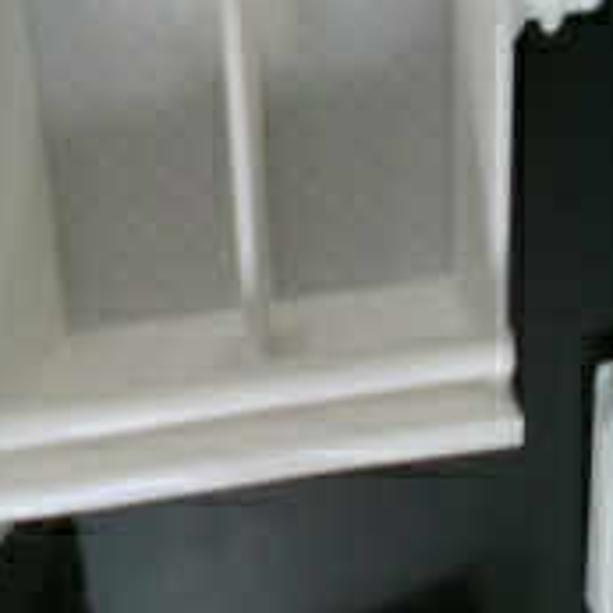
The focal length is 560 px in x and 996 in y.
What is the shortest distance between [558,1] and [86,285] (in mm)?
141

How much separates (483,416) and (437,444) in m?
0.011

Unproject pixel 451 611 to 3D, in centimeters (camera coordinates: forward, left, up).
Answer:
(20.7, -5.4, -6.3)

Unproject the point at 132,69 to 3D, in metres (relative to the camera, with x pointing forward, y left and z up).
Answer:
(0.165, 0.051, 0.039)

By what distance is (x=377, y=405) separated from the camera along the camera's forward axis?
0.130m

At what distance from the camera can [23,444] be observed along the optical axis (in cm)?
13.3

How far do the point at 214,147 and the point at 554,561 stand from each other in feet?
0.479

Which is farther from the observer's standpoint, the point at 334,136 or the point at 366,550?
the point at 366,550

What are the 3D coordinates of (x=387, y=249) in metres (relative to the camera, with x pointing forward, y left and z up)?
(0.176, -0.026, 0.010)

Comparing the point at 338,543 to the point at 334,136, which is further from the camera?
the point at 338,543

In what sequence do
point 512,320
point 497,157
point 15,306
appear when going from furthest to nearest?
point 512,320
point 15,306
point 497,157

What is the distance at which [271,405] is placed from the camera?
0.430ft

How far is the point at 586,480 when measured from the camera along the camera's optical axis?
0.196 metres

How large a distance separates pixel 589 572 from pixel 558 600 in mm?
14

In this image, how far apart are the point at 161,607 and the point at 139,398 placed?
0.090 m

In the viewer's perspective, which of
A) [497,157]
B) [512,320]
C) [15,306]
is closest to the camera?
[497,157]

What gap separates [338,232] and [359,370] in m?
0.051

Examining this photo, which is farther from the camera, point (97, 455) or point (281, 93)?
point (281, 93)

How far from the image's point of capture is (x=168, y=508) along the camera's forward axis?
0.197 m

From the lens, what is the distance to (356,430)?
0.423 ft

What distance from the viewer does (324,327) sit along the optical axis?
16.7 centimetres

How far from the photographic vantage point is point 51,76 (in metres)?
0.166

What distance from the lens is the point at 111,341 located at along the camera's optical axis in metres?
0.178
